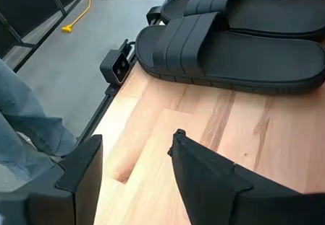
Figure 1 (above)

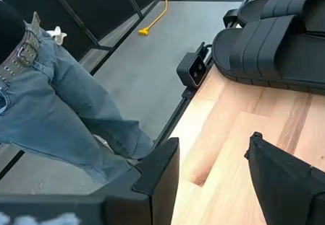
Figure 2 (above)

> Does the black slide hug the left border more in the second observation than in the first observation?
No.
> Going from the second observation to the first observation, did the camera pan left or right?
Right.
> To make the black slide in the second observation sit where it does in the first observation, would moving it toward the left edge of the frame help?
Yes.
